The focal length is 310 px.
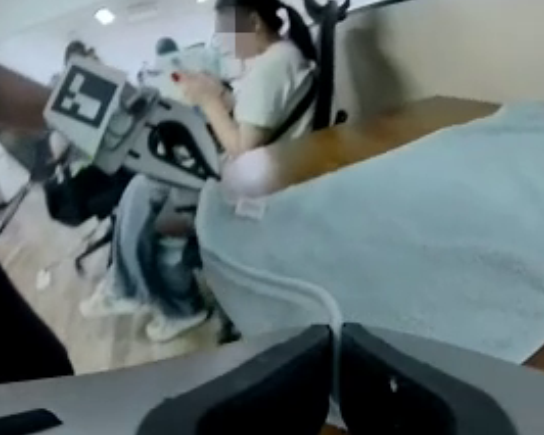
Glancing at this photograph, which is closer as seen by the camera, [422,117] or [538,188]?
[538,188]

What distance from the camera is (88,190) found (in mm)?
1607

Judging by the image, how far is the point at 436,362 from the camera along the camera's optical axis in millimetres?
79

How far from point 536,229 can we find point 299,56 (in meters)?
0.809

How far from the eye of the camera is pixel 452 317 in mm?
169

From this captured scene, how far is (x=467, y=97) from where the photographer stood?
1.891ft

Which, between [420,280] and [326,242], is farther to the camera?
[326,242]

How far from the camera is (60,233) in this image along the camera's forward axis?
239.4 cm

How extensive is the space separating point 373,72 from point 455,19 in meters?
0.380

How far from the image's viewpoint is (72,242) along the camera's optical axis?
2206mm

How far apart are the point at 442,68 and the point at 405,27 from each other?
0.170 m

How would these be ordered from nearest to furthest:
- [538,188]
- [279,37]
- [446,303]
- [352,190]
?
[446,303]
[538,188]
[352,190]
[279,37]

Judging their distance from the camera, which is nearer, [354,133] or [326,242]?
[326,242]

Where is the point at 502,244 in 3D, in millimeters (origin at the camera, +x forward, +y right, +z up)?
(200, 177, -26)

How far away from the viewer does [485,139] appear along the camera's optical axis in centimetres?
36.4

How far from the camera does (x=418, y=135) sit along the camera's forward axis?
458 millimetres

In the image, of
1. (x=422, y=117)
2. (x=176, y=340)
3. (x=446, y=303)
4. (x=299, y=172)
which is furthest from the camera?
(x=176, y=340)

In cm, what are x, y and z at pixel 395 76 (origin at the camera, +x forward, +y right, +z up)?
(78.9, 35.3, 41.3)

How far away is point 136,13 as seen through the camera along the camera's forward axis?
11.811 ft

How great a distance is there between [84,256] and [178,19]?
3494 mm

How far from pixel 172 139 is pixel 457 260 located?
1.082 feet

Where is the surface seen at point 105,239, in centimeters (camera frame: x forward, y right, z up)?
(193.9, -106.5, -15.8)

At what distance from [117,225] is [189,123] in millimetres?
824
